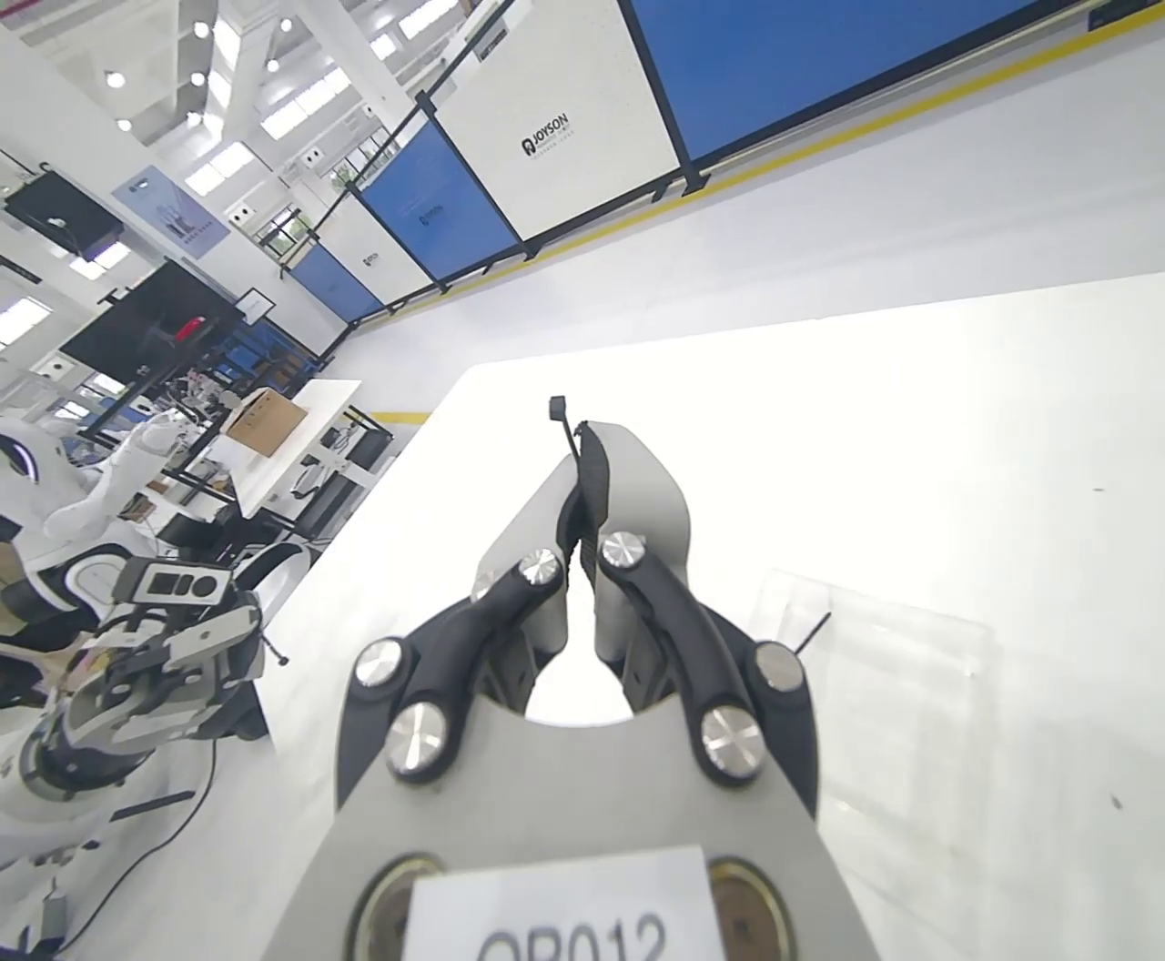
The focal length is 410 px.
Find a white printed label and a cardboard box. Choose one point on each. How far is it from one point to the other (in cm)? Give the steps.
White printed label: at (644, 905), depth ≈ 4.3 cm
Cardboard box: at (265, 419), depth ≈ 167.8 cm
Difference across the image ≈ 145.2 cm
Depth difference = 167.8 − 4.3 = 163.5 cm
Total distance = √(difference across the image² + depth difference²) = √(145.2² + 163.5²) = 218.7 cm
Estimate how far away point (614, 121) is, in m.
1.911
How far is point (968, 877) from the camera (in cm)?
16.1
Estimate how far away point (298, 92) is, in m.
4.051
